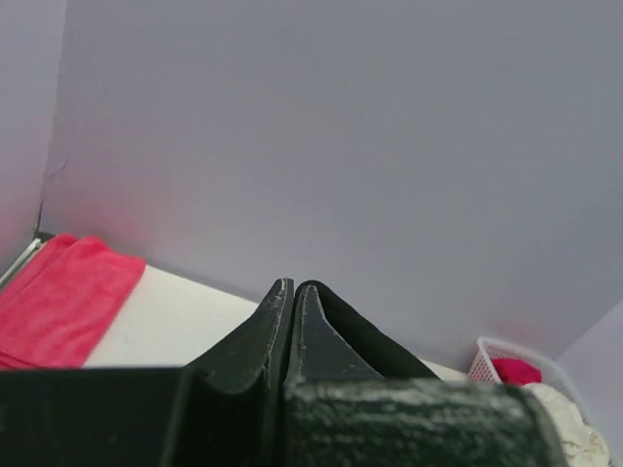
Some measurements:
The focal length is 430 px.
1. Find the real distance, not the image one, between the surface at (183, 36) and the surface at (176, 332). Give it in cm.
48.0 cm
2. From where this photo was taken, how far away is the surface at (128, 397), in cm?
3.2 cm
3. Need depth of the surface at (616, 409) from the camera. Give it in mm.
892 mm
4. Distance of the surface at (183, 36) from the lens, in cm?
62.1 cm
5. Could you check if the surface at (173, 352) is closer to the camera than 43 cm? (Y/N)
N
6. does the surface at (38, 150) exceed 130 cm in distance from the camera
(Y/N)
N
